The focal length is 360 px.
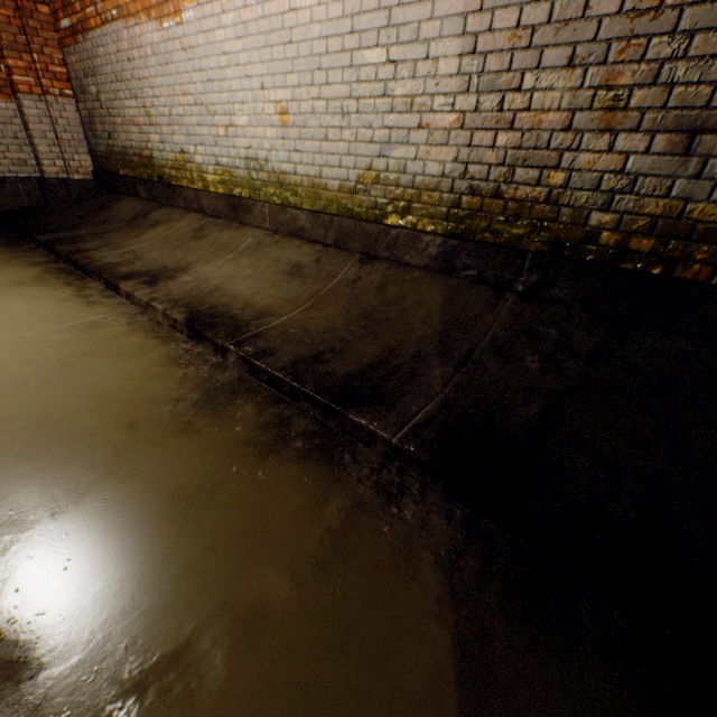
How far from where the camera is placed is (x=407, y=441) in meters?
1.53

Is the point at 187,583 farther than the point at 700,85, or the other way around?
the point at 700,85

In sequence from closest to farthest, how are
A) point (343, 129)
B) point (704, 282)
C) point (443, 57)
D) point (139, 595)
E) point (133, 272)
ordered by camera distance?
point (139, 595) → point (704, 282) → point (443, 57) → point (343, 129) → point (133, 272)

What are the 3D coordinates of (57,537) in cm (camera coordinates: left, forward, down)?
(102, 121, 60)

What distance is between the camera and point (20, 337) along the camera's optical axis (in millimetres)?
2377

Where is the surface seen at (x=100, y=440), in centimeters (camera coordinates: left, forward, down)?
(116, 161, 37)

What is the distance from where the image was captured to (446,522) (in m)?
1.34

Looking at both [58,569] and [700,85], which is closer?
[58,569]

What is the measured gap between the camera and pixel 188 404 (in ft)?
6.12

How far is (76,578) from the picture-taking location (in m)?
1.10

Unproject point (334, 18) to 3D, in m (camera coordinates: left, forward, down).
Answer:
(0.17, 2.53, -2.40)

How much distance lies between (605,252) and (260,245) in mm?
2733

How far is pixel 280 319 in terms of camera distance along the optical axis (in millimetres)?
2486

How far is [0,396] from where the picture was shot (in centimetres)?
184

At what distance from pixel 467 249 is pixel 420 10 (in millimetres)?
1445

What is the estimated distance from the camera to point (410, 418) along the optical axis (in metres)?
1.66

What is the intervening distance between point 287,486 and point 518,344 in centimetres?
145

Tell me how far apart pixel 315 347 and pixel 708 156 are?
214cm

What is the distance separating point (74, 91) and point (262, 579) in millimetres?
7630

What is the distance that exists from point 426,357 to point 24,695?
1.87 m

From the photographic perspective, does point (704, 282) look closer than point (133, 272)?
Yes

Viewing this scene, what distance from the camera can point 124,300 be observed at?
9.93ft

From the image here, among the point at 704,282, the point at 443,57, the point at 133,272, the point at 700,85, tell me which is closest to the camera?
the point at 700,85
